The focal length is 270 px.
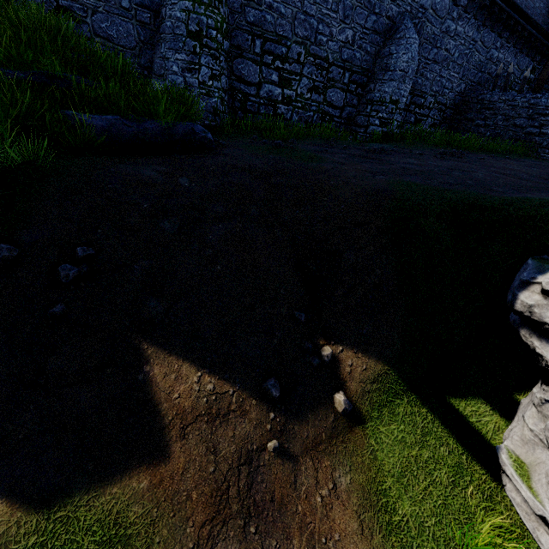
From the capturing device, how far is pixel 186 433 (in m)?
3.61

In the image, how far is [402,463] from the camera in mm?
4520

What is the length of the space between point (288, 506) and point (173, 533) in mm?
1475

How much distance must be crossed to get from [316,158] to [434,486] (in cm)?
810

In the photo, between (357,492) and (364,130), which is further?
(364,130)

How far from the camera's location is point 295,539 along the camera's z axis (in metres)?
3.52

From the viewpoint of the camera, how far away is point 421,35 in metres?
14.5

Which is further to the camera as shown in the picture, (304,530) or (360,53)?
(360,53)

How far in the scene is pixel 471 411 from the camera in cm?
505

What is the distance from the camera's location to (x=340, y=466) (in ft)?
14.1

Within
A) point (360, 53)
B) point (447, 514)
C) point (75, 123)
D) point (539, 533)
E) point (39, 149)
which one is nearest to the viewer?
point (539, 533)

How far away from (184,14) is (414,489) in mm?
13849

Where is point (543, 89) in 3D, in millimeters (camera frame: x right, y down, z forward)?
(20298, -13953, 20719)

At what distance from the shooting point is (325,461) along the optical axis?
426 centimetres

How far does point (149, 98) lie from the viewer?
22.7ft

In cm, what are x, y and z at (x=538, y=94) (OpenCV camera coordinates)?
(1482, -1010, 1542)

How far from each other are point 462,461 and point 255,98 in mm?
14194

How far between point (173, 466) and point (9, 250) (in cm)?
367

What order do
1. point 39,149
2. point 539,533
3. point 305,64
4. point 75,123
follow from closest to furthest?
1. point 539,533
2. point 39,149
3. point 75,123
4. point 305,64

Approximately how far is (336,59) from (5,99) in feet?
44.0

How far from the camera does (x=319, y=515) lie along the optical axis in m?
3.80

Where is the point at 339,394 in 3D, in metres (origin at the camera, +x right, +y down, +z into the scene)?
(1.12, 2.06, 4.73)

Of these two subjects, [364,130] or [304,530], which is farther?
[364,130]
